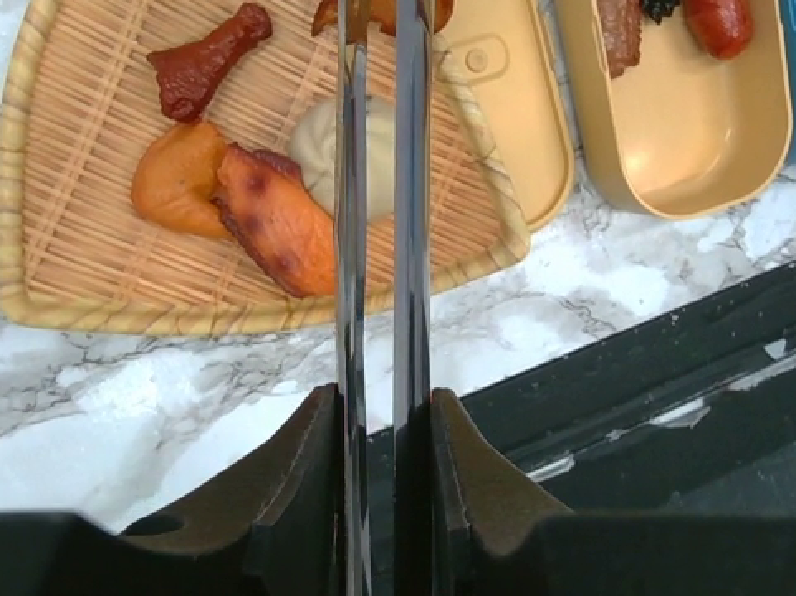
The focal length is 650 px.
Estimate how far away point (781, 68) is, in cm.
32.9
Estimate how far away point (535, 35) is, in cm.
32.9
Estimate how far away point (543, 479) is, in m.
0.397
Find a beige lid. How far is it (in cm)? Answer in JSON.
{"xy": [518, 113], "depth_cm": 33.6}
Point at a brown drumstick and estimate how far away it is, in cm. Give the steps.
Position in the image: (209, 62)
Edges: (160, 93), (272, 34)
Size in the image = sqrt((272 - 160)^2 + (93 - 34)^2) = 127 px
Real size ≈ 5.7 cm
Distance = focal length * real size / size in the image = 650 * 5.7 / 127 = 29.2 cm
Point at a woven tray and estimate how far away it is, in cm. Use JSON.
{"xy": [81, 113], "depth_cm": 28.1}
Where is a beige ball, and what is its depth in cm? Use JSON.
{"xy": [325, 146], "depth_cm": 28.0}
